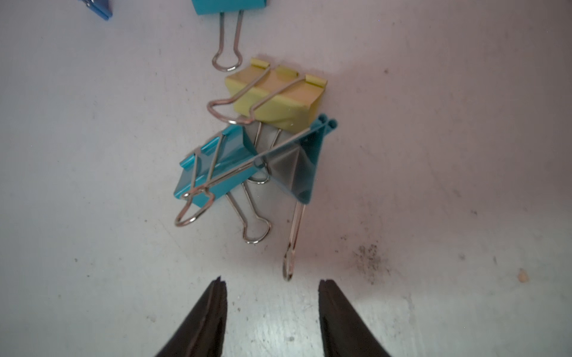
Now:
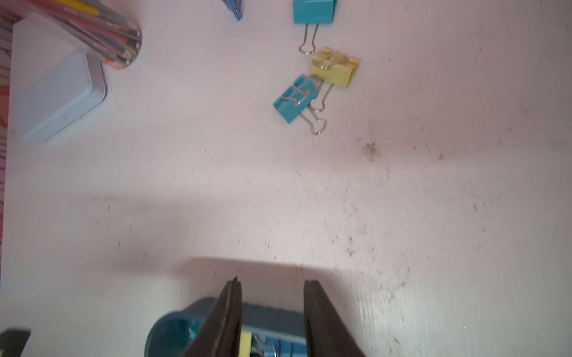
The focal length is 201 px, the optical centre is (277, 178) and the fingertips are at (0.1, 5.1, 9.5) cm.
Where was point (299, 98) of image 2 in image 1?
[217, 173]
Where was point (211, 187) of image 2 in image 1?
[92, 327]
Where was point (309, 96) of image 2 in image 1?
[239, 163]
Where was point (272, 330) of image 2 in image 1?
out of view
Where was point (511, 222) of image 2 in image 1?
out of view
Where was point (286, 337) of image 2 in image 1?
out of view
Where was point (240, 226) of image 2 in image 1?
out of view
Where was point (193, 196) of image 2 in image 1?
[63, 343]
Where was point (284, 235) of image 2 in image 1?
out of view
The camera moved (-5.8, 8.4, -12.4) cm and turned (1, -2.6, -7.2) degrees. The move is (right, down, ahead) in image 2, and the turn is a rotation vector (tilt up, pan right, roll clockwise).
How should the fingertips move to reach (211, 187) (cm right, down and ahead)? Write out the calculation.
In image 1: (92, 327)
Lens distortion: small
Corrected for the turn = (92, 327) rotated by (-1, 2.6, 7.2) degrees = (90, 303)
Disparity in x = 90 - 211 = -121 px
Pixels from centre = 90 - 277 = -187 px
Depth = (focal length · move right - pixels from centre · move ahead) / disparity = (201 · (-5.8) - (-187) · (-12.4)) / (-121) = (-1165.8 - 2318.8) / (-121) = -3484.6 / (-121) = 28.8 cm
Right of the camera ≈ -9.3 cm
Down from the camera ≈ 1.2 cm
Offset = (right, down, depth) - fingertips = (-9.3, 1.2, 28.8) - (0.1, 5.1, 9.5) = (-9.4, -3.9, 19.3) cm
Would the fingertips close on that exact spot? no
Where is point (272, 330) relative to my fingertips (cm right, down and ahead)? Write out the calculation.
In image 1: out of view, so can't triangulate
Estimated depth ≈ 19.0 cm
Right of the camera ≈ -0.4 cm
Down from the camera ≈ 13.4 cm
Offset = (right, down, depth) - fingertips = (-0.4, 13.4, 19.0) - (0.1, 5.1, 9.5) = (-0.5, 8.3, 9.5) cm
Would the fingertips close on that exact spot? no
